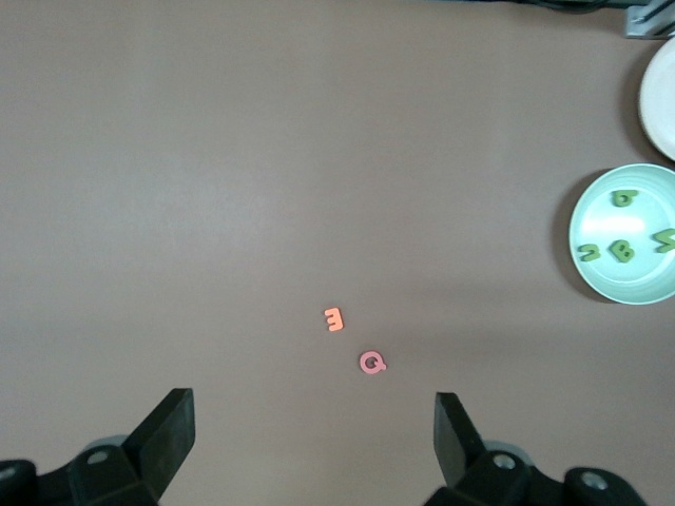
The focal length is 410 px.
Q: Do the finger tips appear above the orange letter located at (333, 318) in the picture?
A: No.
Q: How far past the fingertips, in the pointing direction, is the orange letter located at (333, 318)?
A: 16.8 inches along the approach axis.
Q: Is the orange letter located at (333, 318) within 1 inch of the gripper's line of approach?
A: No.
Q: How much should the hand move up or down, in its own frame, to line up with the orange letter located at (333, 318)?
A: Move the gripper 2.5 inches down.
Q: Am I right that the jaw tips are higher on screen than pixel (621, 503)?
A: Yes.
